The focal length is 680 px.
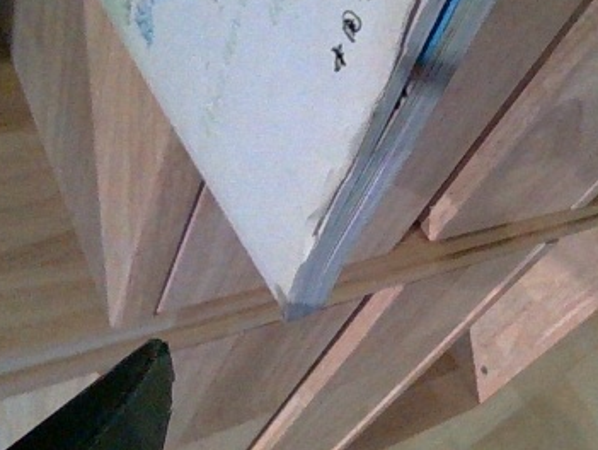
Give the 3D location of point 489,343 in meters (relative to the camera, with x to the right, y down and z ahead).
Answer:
(0.313, 0.195, 1.087)

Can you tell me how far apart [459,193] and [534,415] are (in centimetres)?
85.5

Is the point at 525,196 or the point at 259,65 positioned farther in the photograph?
the point at 525,196

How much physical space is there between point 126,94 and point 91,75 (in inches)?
1.54

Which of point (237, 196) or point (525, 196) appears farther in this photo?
point (525, 196)

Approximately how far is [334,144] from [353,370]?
445 mm

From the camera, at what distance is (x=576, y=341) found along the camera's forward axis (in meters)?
0.992

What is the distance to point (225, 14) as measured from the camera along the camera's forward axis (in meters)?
0.141

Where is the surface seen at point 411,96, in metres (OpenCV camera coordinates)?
(0.018, -0.020, 0.105)

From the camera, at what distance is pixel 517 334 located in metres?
1.027

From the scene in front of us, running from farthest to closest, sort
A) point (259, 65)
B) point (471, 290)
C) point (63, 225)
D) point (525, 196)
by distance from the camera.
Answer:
point (471, 290), point (525, 196), point (63, 225), point (259, 65)

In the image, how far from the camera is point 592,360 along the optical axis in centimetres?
97.4

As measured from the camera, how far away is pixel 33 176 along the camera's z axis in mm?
325

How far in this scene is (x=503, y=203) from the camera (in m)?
0.401

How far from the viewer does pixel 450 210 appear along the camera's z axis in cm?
37.5

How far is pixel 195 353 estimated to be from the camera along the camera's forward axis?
0.351 m

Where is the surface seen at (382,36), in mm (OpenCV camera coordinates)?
(12, -28, 100)

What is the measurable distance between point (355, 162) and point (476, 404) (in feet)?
3.619

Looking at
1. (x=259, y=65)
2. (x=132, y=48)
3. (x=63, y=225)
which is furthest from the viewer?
(x=63, y=225)

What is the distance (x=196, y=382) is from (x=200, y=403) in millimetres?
41

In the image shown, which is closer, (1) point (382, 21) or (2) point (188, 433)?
(1) point (382, 21)

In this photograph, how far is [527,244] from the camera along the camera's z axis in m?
0.477

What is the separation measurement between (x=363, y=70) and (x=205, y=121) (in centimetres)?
6.2
